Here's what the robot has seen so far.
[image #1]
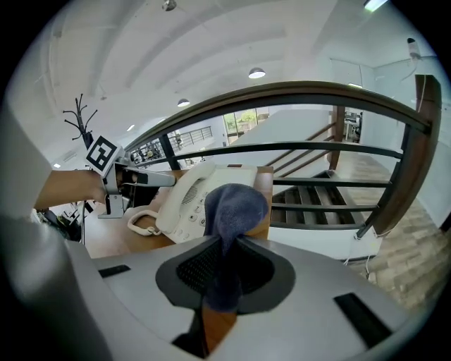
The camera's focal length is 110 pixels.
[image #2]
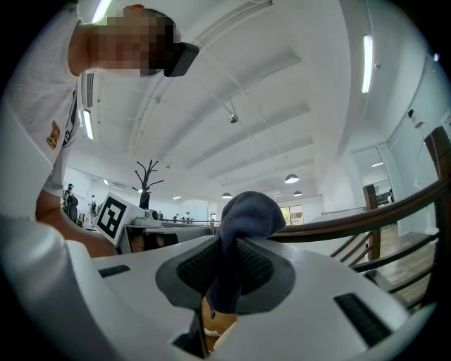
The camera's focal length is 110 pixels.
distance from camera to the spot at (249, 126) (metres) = 3.74
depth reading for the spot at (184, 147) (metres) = 4.64
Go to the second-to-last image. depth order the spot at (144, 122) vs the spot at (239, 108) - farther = spot at (144, 122)
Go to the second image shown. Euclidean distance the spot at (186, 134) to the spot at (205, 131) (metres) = 0.75
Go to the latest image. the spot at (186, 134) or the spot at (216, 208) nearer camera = spot at (186, 134)
